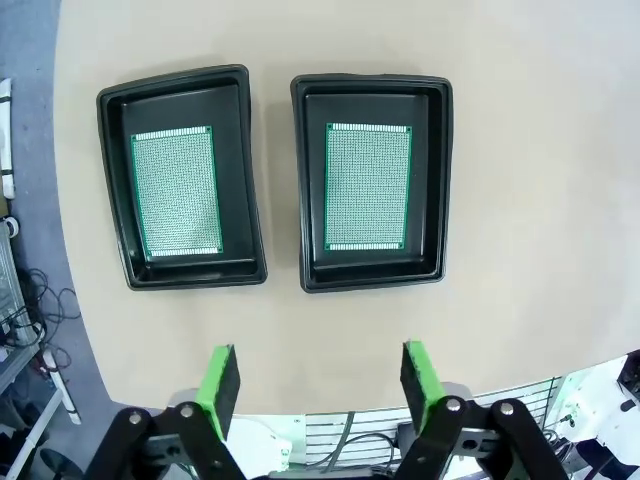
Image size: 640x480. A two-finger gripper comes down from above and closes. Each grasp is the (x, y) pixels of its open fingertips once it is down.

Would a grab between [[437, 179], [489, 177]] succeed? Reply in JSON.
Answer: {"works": false, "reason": "finger_hits_object"}

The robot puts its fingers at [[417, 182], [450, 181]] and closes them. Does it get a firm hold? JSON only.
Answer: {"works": true}

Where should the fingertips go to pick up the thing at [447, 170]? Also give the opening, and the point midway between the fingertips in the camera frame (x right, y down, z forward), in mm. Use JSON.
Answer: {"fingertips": [[405, 162], [461, 159]], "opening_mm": 58, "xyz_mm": [107, -79, 320]}

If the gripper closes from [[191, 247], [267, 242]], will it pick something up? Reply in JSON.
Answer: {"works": false, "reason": "off_balance"}

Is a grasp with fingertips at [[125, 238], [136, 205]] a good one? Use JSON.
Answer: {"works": false, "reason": "finger_hits_object"}

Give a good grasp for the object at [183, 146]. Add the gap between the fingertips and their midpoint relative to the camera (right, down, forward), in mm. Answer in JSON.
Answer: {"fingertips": [[205, 203], [286, 204]], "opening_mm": 74, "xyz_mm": [-67, -37, 319]}

